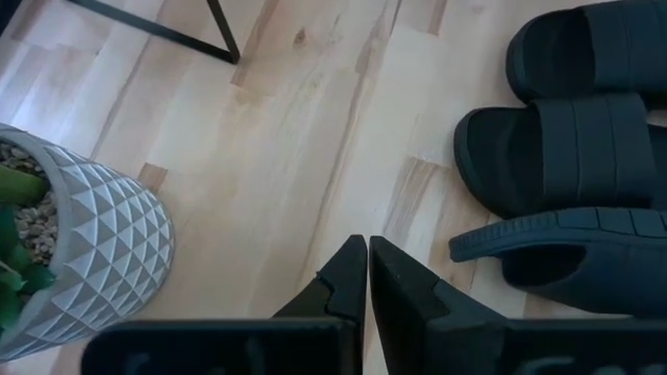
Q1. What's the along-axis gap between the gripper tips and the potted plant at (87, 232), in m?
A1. approx. 0.061m

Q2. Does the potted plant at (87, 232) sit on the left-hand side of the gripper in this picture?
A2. yes

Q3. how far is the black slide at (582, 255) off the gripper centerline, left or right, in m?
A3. right by 0.137m

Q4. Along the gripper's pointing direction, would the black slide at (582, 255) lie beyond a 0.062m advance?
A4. yes

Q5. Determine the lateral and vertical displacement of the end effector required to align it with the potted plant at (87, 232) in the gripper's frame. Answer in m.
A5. left by 0.141m, down by 0.025m

